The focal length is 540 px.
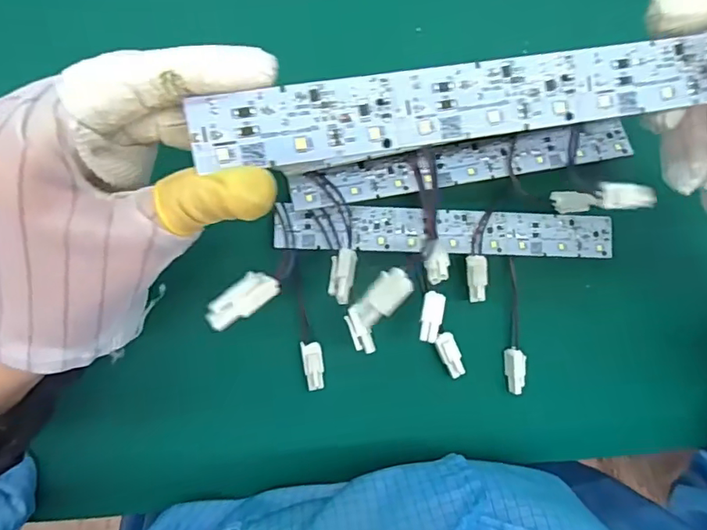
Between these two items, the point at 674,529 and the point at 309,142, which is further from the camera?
the point at 674,529

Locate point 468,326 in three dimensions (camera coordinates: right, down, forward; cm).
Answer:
(6.7, 3.5, 31.1)

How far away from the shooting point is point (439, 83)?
17.4 centimetres

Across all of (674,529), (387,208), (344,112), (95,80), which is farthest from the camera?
(674,529)

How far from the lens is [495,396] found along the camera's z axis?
32.5 centimetres

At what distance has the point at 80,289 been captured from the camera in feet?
0.586

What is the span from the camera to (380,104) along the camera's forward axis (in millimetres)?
172

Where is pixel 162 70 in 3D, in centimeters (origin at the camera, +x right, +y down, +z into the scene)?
(-5.4, -5.5, 15.4)

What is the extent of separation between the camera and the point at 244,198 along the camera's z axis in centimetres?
16.0

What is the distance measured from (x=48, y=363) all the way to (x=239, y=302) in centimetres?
7.1

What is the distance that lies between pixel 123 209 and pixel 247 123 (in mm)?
47

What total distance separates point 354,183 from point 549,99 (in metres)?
0.125

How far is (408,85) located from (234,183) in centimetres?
6.4

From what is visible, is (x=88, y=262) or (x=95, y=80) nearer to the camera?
(x=95, y=80)

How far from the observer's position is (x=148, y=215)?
0.172 metres

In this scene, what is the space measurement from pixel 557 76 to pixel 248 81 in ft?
0.335

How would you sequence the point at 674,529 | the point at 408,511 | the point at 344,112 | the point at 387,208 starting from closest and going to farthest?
the point at 344,112
the point at 408,511
the point at 387,208
the point at 674,529

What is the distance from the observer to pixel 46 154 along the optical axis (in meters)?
0.154

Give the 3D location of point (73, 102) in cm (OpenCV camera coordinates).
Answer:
(-7.7, -4.5, 15.1)

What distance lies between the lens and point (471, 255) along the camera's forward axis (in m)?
0.300

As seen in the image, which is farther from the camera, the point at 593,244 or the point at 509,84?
the point at 593,244

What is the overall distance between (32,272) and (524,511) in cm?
21.9

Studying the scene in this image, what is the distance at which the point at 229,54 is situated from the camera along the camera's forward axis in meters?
0.162
